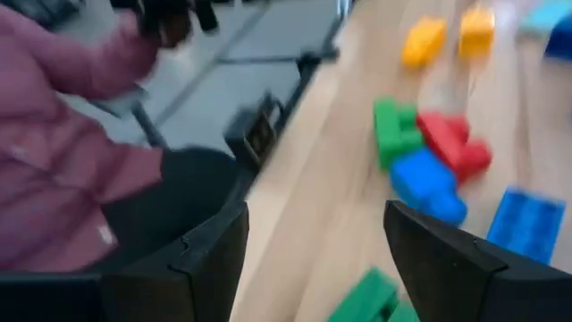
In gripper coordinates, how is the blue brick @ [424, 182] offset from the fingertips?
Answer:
right by 0.089 m, down by 0.031 m, forward by 0.097 m
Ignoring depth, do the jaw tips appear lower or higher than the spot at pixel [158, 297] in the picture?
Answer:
higher
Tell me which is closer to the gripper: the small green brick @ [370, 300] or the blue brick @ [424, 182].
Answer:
small green brick
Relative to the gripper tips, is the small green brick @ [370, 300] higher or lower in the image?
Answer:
lower
